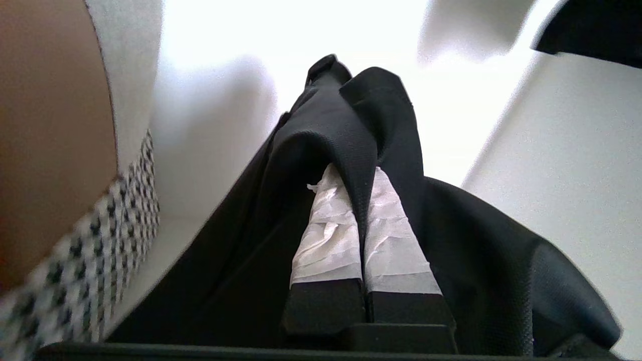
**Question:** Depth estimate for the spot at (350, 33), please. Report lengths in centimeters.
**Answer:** about 46.5 cm

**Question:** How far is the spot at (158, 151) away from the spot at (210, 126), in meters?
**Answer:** about 0.096 m

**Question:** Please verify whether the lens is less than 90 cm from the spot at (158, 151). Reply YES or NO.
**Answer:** YES

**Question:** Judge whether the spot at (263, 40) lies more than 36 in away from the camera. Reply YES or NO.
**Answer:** NO

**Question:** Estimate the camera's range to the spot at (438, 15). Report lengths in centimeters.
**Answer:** about 46.0 cm

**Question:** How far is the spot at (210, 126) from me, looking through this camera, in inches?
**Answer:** about 20.5 in

